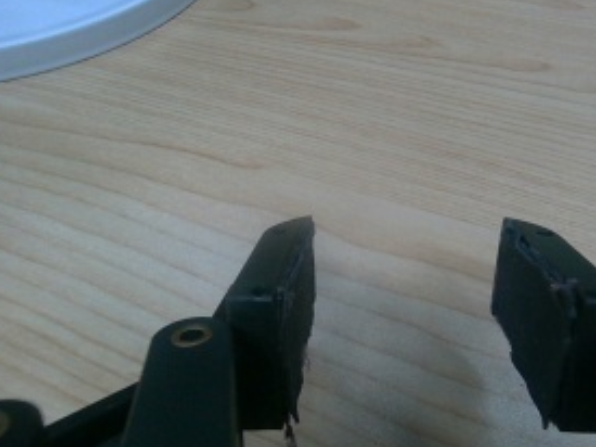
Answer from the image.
### What's the depth of pixel (289, 118) in this frame? Reply in plain English.
Pixel (289, 118) lies at roughly 6.8 inches from the camera.

### Distance of pixel (389, 129) from the lens? Reply in plain English.
The camera sees pixel (389, 129) at a depth of 6.6 inches.

### depth of pixel (402, 131)
Reply in plain English.
Pixel (402, 131) has a depth from the camera of 6.5 inches.

### Give me the range from the camera to pixel (521, 391). Reply in plain English.
The camera is separated from pixel (521, 391) by 4.2 inches.

### Work out whether pixel (447, 278) or pixel (198, 176) is the more distant one. Reply in plain English.
Between pixel (447, 278) and pixel (198, 176), the greater distance from the camera belongs to pixel (198, 176).

